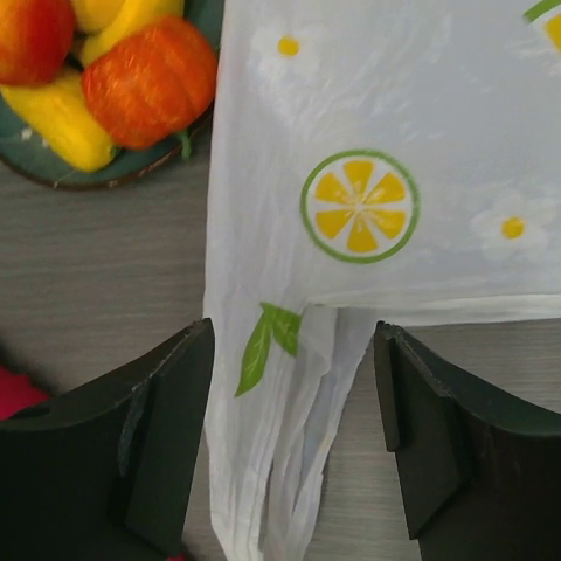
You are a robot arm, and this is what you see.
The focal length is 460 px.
1. Which sits nearest the claw tips: the plastic bag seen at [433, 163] or the long wrinkly yellow fruit seen at [53, 108]?
the plastic bag
2. what depth is the red-orange round fruit seen at [146, 90] at
In centimeters, please.
24 centimeters
3. With respect to the gripper, is the red-orange round fruit seen at [146, 90] located on the left or on the right?
left
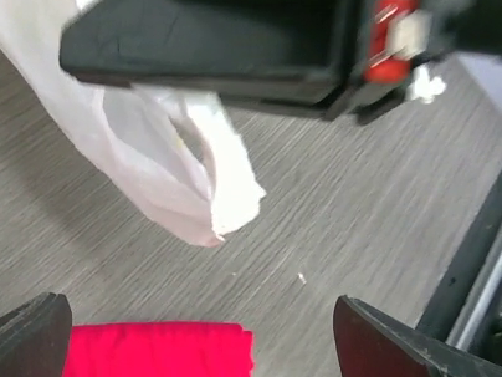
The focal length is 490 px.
4. what depth is the plastic bag seen at [170, 188] at
In centimeters, please.
18 centimeters
5. With respect to the gripper, is the plastic bag seen at [170, 188] located on the left or on the right?
left
